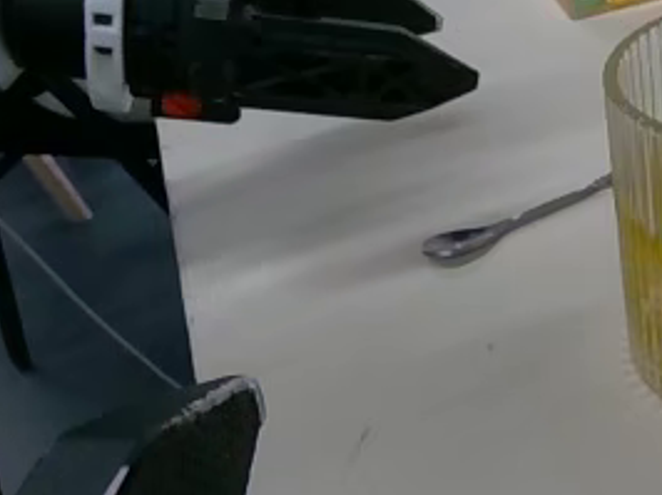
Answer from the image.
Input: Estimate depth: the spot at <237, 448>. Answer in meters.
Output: 0.097 m
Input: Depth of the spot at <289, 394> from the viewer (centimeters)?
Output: 31.0 cm
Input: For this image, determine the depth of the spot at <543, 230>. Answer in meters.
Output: 0.342 m
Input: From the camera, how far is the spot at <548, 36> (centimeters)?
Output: 45.2 cm
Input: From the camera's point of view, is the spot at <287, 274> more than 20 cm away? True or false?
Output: true
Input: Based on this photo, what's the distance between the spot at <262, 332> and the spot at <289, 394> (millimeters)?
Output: 33 mm
